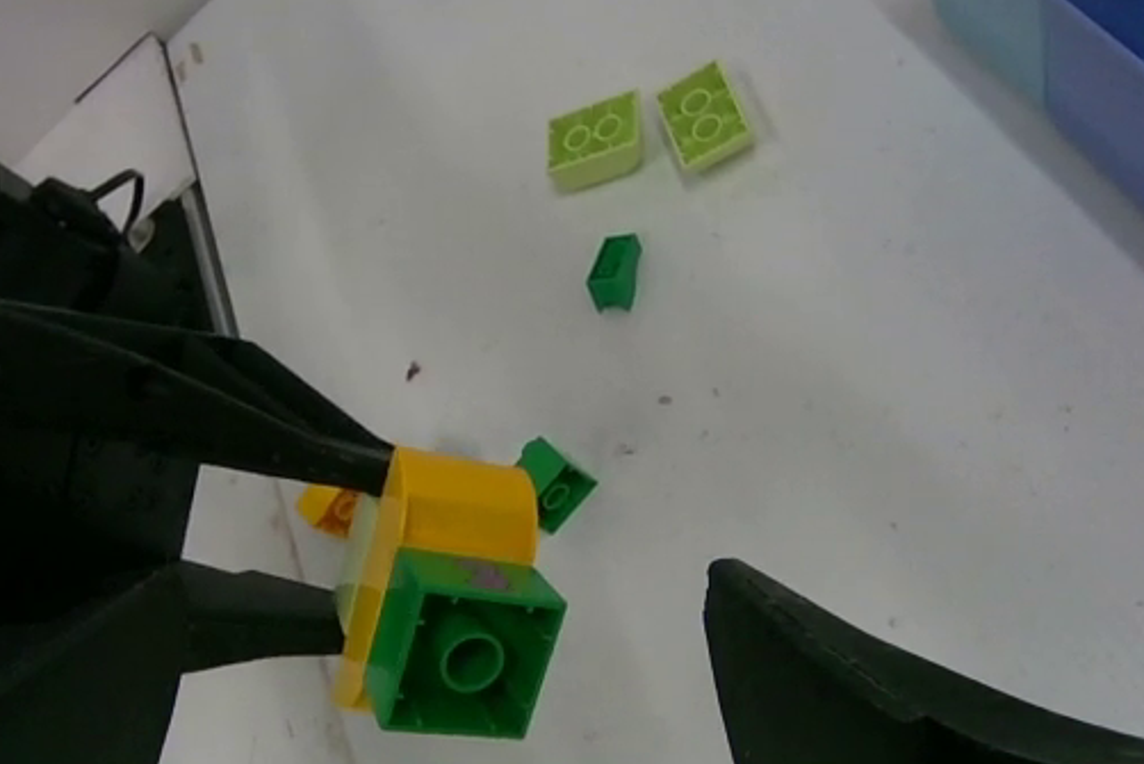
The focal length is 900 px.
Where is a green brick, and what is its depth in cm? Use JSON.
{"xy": [463, 641], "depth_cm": 17.7}
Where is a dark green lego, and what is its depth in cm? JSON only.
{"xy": [559, 484], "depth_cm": 38.1}
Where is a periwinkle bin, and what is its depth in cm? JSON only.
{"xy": [1122, 5], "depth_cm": 29.5}
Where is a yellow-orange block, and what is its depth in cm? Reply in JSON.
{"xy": [443, 505], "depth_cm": 19.1}
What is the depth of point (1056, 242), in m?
0.324
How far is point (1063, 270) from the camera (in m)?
0.320
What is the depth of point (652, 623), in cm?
36.3
